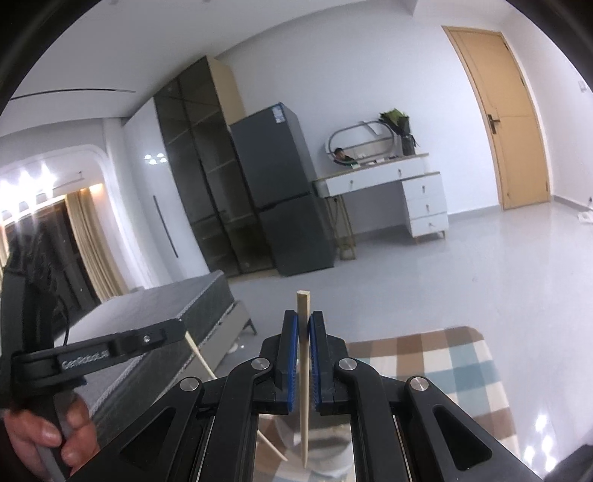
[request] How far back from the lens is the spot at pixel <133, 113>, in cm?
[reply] about 208.0 centimetres
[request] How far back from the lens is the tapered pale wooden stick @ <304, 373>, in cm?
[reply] about 11.3 centimetres
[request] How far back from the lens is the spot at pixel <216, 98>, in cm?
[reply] about 173.2 centimetres
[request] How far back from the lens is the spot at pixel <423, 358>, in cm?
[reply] about 40.2 centimetres
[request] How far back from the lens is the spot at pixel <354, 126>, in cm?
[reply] about 191.7 centimetres
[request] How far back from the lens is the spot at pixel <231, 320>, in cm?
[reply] about 113.3 centimetres
